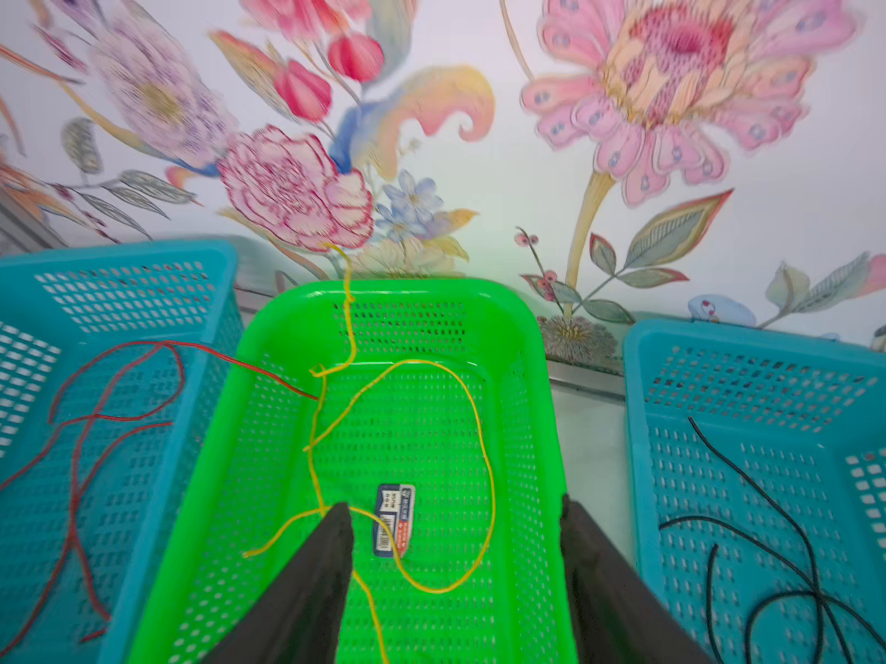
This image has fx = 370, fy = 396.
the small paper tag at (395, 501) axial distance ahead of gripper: 16.8 centimetres.
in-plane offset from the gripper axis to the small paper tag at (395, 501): 5.6 centimetres left / 19.9 centimetres down.
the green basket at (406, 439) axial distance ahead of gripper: 21.6 centimetres.
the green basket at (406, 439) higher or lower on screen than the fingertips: Higher.
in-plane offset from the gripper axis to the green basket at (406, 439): 5.1 centimetres left / 17.5 centimetres down.
